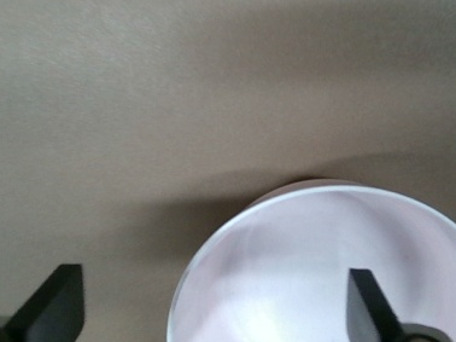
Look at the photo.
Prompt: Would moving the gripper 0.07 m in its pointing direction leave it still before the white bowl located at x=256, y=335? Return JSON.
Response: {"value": false}

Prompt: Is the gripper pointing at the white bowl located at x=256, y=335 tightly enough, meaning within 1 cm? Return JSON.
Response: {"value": false}

